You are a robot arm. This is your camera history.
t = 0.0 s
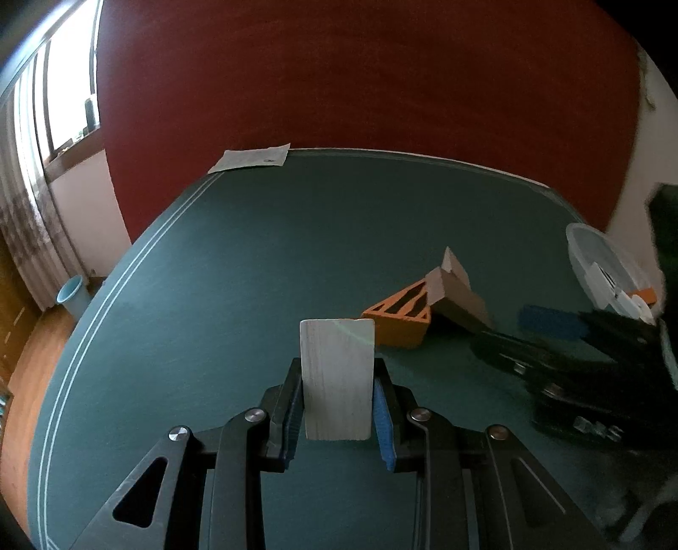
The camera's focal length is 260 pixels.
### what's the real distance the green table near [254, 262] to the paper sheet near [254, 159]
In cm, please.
29.7 centimeters

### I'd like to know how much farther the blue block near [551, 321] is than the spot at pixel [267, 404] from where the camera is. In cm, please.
5.7 centimeters

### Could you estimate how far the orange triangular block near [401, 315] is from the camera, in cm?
15.2 centimeters

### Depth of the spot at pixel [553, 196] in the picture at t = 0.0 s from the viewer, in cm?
39.6 centimeters

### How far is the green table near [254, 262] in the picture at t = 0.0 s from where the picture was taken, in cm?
22.3 centimeters

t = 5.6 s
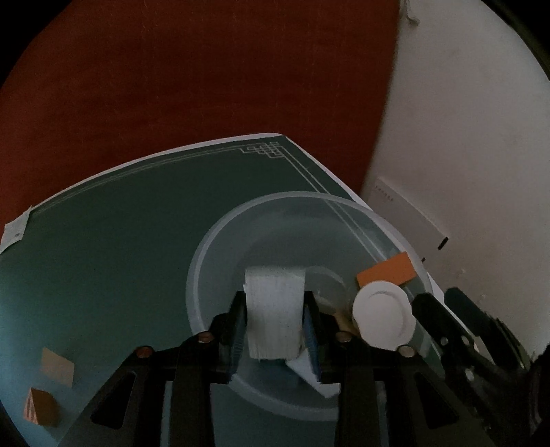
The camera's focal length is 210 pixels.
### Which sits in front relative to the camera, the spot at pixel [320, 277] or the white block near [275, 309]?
The white block near [275, 309]

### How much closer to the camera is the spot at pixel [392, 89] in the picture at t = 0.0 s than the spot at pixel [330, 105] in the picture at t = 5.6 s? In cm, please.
11.1 centimeters

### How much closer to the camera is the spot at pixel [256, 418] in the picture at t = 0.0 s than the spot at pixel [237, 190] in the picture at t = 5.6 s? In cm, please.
20.1 centimeters

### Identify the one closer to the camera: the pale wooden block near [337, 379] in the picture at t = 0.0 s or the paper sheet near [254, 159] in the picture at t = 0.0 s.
The pale wooden block

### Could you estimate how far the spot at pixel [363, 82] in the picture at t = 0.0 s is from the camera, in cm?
39.3 centimeters

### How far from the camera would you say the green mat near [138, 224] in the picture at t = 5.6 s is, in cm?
22.1 centimeters

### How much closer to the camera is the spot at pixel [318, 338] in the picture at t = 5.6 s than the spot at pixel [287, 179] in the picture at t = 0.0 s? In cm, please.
27.6 centimeters

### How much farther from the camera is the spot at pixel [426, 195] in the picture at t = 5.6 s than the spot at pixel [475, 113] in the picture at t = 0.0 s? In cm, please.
20.4 centimeters

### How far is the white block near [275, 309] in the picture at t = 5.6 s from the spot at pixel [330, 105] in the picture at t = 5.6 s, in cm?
60.3 centimeters

